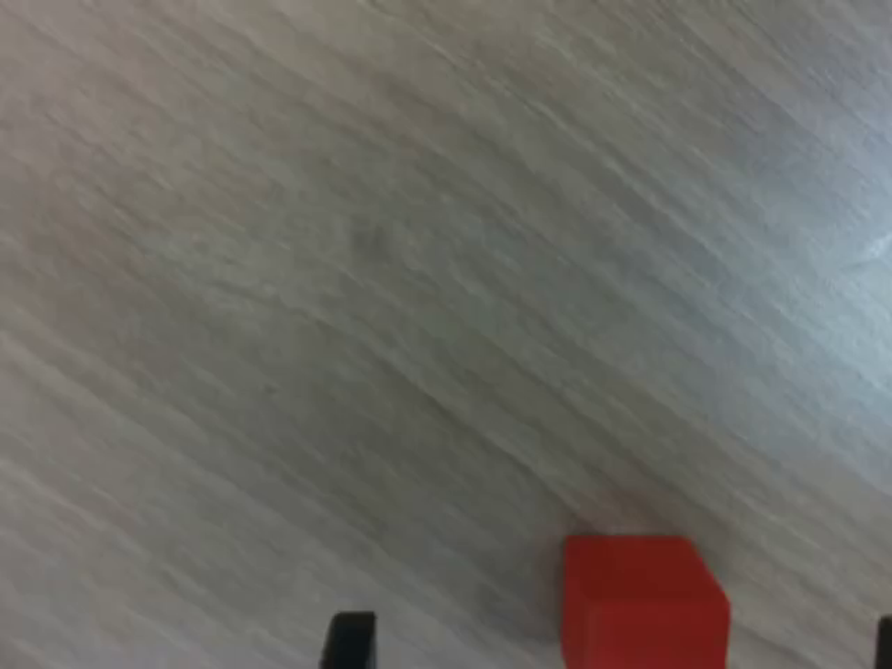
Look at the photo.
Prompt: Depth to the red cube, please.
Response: 14.8cm

